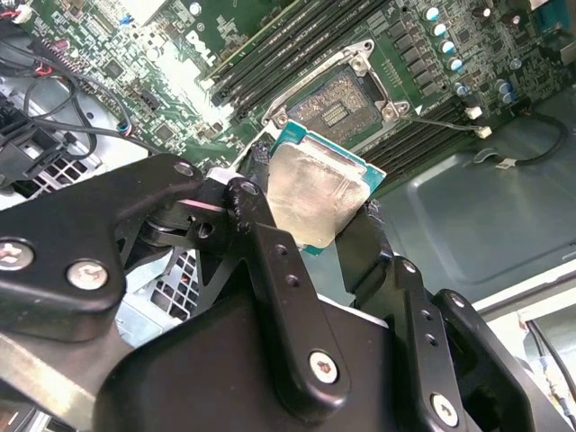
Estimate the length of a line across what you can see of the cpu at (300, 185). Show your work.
True size ≈ 4.0 cm
Opposite edges: (269, 167), (353, 215)
Size in pixels = √((353 - 269)² + (215 - 167)²) = 97 px
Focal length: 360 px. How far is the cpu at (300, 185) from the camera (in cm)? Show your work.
Depth = focal length · true size / size in pixels = 360 · 4.0 / 97 = 14.8 cm
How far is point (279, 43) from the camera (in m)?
0.254
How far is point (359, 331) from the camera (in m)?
0.085
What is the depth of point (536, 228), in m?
0.214
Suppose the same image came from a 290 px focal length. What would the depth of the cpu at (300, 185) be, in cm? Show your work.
Depth = focal length · true size / size in pixels = 290 · 4.0 / 97 = 12.0 cm
